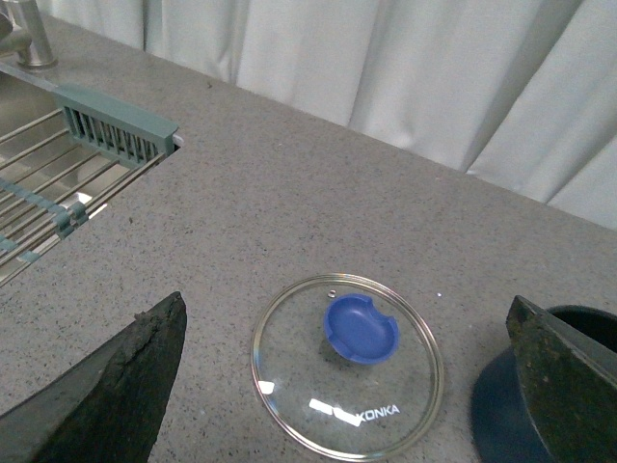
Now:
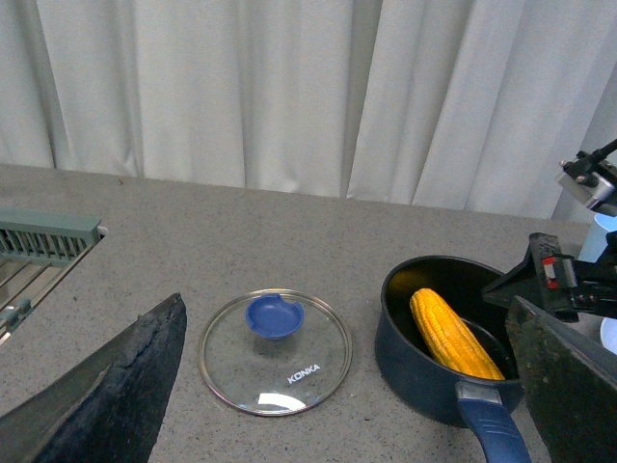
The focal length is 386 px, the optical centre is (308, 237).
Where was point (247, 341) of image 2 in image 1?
[313, 338]
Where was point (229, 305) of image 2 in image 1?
[302, 282]
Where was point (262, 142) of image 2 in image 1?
[386, 77]
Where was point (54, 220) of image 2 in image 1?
[129, 114]
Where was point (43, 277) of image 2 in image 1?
[110, 173]
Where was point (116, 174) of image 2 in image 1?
[206, 73]
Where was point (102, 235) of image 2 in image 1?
[176, 146]
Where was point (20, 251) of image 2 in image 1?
[91, 138]
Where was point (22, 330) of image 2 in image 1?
[68, 244]
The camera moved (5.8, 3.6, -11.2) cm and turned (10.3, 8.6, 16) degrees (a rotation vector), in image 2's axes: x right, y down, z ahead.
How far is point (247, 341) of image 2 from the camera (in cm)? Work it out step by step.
Match in image 1: (313, 338)
Lens distortion: small
Corrected for the turn = (313, 338) rotated by (-10.3, -8.6, -16) degrees = (294, 419)
Shift in y = 419 - 341 = 78 px
Pixels from centre = 419 - 237 = 182 px
Depth = (focal length × move down - pixels from centre × move ahead) / shift = (386 × 3.6 - 182 × (-11.2)) / 78 = (1389.6 - (-2038.4)) / 78 = 3428 / 78 = 43.9 cm
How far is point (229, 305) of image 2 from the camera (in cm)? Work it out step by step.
Match in image 1: (302, 282)
Lens distortion: small
Corrected for the turn = (302, 282) rotated by (-10.3, -8.6, -16) degrees = (266, 363)
Shift in y = 363 - 305 = 58 px
Pixels from centre = 363 - 237 = 126 px
Depth = (focal length × move down - pixels from centre × move ahead) / shift = (386 × 3.6 - 126 × (-11.2)) / 58 = (1389.6 - (-1411.2)) / 58 = 2800.8 / 58 = 48.3 cm
